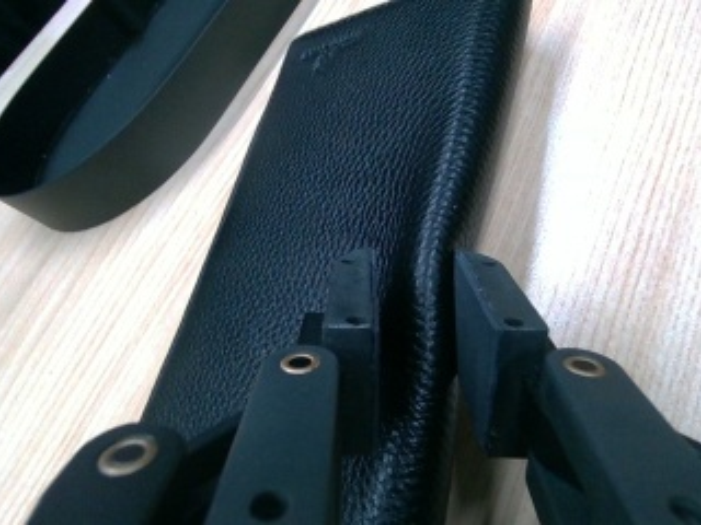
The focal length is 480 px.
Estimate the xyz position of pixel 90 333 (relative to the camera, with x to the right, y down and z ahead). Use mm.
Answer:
(-105, 29, 195)

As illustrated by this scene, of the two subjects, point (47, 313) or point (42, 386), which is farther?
point (47, 313)

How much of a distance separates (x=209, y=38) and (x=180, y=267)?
0.106 metres

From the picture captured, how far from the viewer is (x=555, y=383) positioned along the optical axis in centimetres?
6.5

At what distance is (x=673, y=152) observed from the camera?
118mm

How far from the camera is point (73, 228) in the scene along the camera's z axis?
0.239 m

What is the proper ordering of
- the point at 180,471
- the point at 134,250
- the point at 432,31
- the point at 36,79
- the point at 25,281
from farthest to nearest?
1. the point at 36,79
2. the point at 25,281
3. the point at 134,250
4. the point at 432,31
5. the point at 180,471

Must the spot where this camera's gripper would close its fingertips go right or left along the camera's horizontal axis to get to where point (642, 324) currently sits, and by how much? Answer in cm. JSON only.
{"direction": "right", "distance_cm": 5.1}

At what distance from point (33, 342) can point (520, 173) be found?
210 millimetres

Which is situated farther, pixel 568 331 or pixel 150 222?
pixel 150 222

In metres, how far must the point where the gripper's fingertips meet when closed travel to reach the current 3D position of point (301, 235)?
0.037

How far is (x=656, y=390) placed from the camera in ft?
0.315

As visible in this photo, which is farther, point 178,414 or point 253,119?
point 253,119

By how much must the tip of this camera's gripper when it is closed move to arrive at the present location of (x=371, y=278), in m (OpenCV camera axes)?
(-0.010, -0.004, -0.023)

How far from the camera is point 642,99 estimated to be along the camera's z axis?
13.0 cm

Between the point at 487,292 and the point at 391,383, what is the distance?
2.6 cm

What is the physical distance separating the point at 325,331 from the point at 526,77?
0.403 ft

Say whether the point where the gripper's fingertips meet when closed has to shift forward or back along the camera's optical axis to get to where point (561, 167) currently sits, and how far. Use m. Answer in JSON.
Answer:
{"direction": "forward", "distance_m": 0.018}

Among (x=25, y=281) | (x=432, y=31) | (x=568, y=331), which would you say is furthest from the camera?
(x=25, y=281)

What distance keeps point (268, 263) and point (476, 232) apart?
5.8cm

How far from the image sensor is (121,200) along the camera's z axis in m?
0.223

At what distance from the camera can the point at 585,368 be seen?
6.8 cm

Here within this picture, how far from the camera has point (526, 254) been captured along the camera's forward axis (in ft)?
0.407

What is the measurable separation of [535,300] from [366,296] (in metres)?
0.055

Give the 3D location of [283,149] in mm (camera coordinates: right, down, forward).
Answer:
(-23, -39, 164)

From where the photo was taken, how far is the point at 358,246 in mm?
115

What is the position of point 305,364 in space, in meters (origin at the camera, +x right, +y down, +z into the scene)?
(-0.007, 0.015, 0.072)
